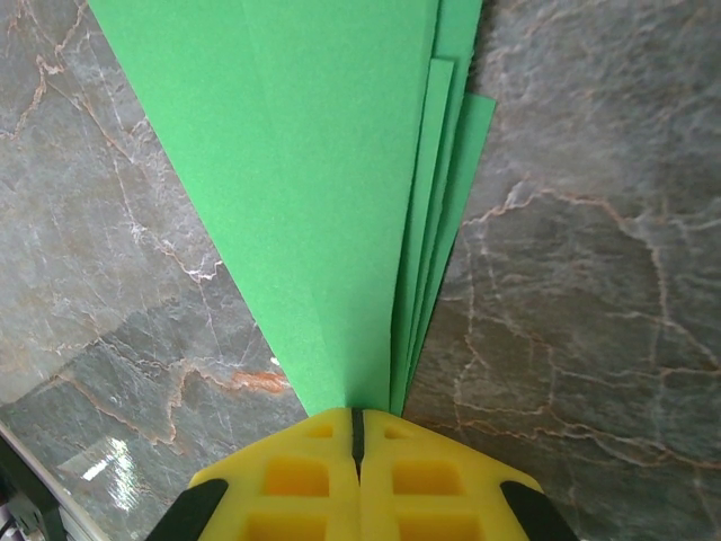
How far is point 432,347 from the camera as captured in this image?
0.078 meters

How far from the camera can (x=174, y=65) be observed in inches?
3.60

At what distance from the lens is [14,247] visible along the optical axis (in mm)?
182

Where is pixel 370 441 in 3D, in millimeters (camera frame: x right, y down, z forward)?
(1, 30, 76)

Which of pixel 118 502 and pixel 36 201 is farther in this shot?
pixel 118 502

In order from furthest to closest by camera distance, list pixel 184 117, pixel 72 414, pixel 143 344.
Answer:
pixel 72 414
pixel 143 344
pixel 184 117

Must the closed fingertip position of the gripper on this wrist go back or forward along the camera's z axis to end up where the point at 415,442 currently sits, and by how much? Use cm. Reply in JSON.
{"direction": "back", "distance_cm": 1.8}

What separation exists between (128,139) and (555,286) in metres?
0.105

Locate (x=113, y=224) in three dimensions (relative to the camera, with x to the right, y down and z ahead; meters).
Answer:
(-0.074, -0.012, 0.128)

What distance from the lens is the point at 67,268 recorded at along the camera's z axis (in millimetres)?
158

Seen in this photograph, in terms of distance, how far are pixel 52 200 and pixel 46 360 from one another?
99 mm

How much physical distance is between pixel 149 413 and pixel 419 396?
11.8cm

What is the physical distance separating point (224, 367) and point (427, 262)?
0.240ft

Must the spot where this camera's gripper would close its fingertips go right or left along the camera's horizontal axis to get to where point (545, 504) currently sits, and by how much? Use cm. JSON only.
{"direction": "right", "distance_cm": 2.4}

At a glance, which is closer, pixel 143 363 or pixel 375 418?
pixel 375 418

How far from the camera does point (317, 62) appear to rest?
0.070m

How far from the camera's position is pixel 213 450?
138mm

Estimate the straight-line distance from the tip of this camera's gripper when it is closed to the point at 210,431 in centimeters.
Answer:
6.5

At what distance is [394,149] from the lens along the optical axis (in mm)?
67

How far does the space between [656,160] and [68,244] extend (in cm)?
16.9

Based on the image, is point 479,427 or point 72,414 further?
point 72,414

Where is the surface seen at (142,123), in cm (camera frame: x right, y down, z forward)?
(-5.3, -3.4, 10.5)

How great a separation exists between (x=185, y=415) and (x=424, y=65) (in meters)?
0.128

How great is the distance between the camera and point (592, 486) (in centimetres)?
6.8

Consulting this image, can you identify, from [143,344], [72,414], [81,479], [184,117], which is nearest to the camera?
[184,117]

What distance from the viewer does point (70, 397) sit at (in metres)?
0.203

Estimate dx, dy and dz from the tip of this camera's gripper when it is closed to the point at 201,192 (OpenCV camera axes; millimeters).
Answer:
(-38, -52, 6)
